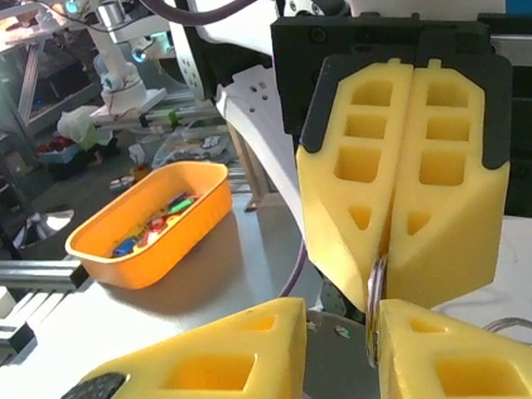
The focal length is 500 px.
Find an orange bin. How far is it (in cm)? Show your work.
Pixel: (134, 270)
Edges: (91, 275), (226, 168)
Size in the image = √((226 − 91)² + (275 − 168)²) = 172 px
Real size ≈ 24.7 cm
Depth = focal length × real size / size in the image = 500 × 24.7 / 172 = 71.8 cm
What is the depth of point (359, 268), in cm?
10.1
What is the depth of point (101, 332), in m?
0.624
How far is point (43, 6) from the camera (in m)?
0.769
